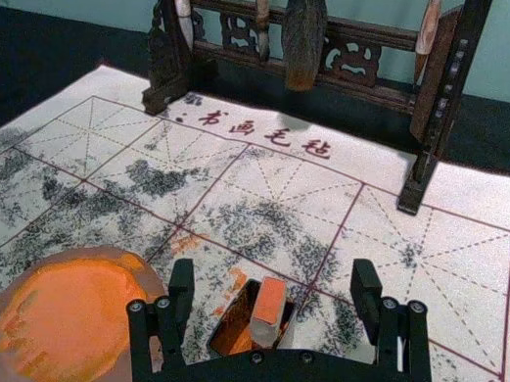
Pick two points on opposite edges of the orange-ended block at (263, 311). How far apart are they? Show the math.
Physical size ≈ 1.2 cm
Opposite edges: (252, 309), (283, 315)
Apparent size = √((283 - 252)² + (315 - 309)²) = 32 px
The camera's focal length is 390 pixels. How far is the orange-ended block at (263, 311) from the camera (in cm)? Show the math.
Depth = focal length · physical size / apparent size = 390 · 1.2 / 32 = 14.6 cm
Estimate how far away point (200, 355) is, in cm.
20.2
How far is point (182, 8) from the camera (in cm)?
32.7
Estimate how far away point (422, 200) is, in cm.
25.8
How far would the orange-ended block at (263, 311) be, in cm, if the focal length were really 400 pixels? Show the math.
Depth = focal length · physical size / apparent size = 400 · 1.2 / 32 = 15.0 cm
